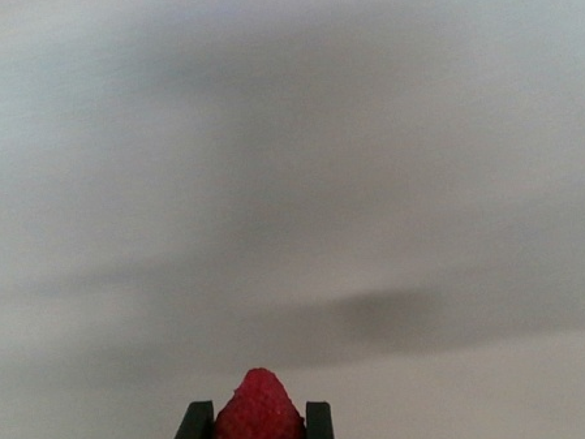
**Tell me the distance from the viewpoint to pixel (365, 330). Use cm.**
20.7cm

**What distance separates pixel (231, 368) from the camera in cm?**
22.9cm

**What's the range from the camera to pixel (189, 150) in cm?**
19.0cm

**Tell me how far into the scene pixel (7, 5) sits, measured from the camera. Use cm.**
18.1cm

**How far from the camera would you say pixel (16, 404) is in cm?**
27.0cm

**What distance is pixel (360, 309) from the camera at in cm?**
20.3cm

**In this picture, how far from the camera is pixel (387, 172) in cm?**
17.9cm

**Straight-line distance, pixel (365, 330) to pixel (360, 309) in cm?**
1.0cm

